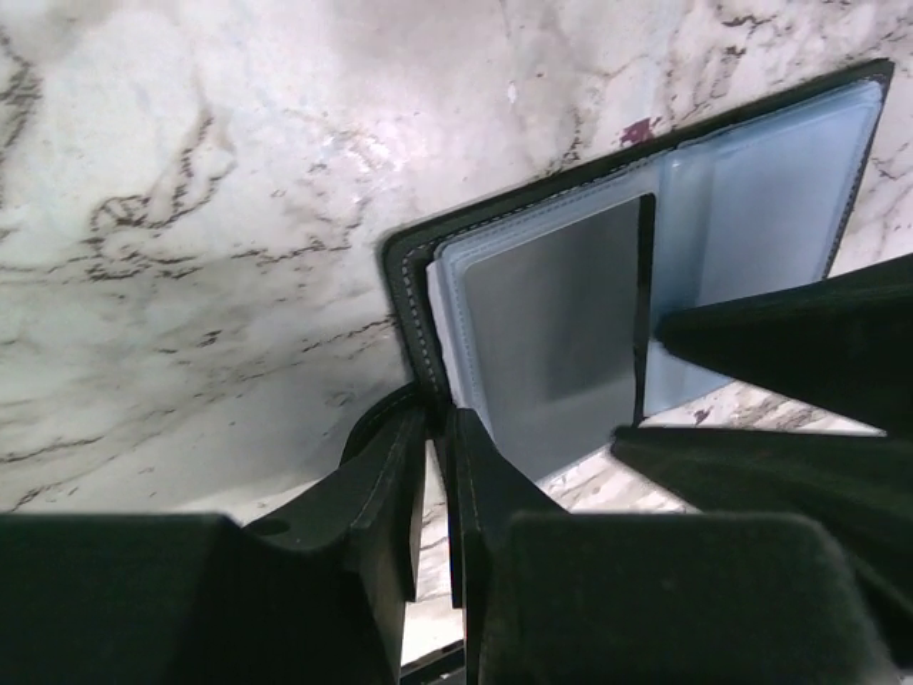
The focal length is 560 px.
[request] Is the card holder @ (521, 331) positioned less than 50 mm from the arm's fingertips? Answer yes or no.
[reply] yes
